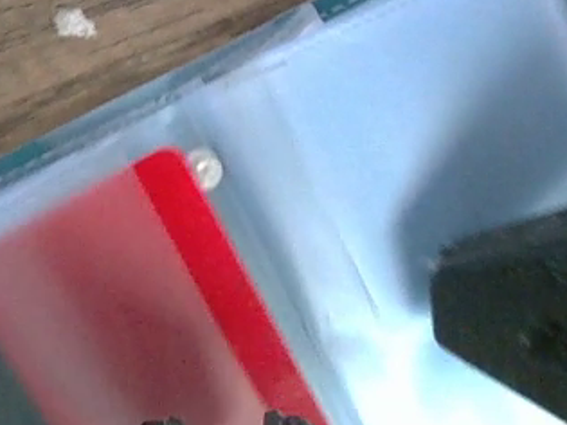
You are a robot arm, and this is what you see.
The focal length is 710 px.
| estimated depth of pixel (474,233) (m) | 0.127 |
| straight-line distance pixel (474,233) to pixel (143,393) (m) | 0.063 |
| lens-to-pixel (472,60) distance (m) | 0.126 |
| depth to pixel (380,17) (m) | 0.122 |
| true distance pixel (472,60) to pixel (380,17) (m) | 0.018 |
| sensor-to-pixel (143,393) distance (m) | 0.105 |
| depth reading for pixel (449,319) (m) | 0.113 |
